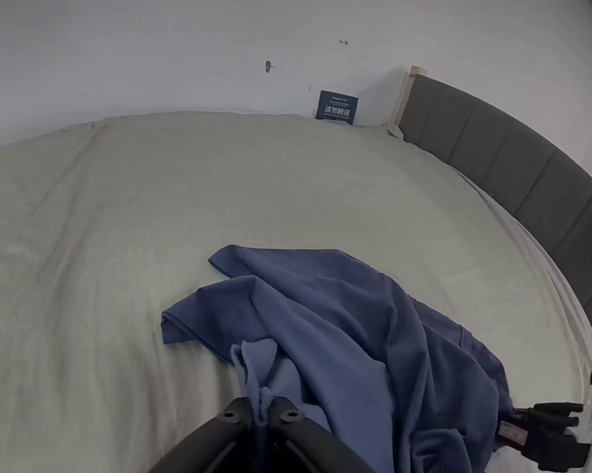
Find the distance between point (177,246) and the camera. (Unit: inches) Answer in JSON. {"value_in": 11.5}
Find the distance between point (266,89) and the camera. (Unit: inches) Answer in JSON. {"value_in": 34.8}
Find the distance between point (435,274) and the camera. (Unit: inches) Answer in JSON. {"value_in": 14.8}
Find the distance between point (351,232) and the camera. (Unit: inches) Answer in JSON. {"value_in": 15.7}
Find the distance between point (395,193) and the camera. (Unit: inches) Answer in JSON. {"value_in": 21.5}
